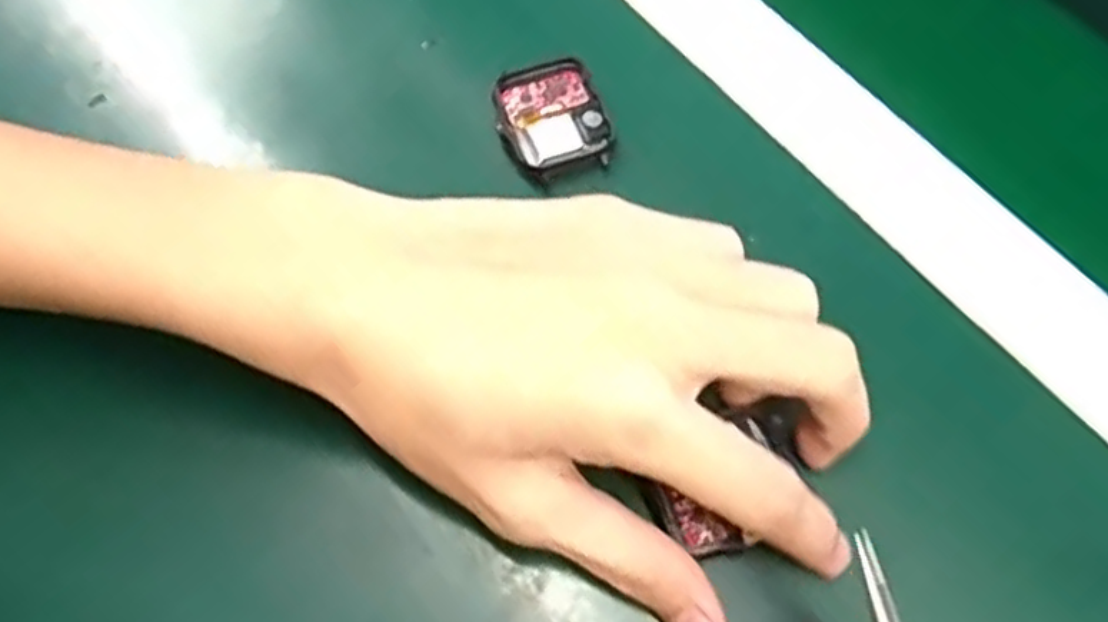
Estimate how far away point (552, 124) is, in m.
0.333
